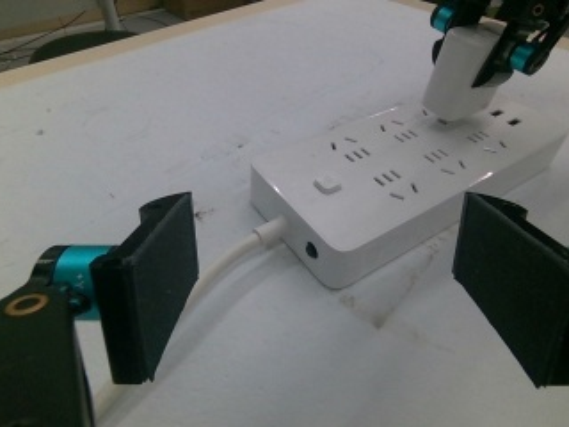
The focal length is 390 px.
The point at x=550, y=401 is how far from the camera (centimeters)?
15.9 centimeters
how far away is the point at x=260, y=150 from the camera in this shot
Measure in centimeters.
28.1 centimeters
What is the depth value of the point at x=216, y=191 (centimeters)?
24.7 centimeters
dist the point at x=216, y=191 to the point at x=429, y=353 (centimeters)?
15.3 centimeters
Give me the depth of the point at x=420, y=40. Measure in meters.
0.464 meters
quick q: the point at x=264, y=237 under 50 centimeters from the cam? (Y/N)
Y
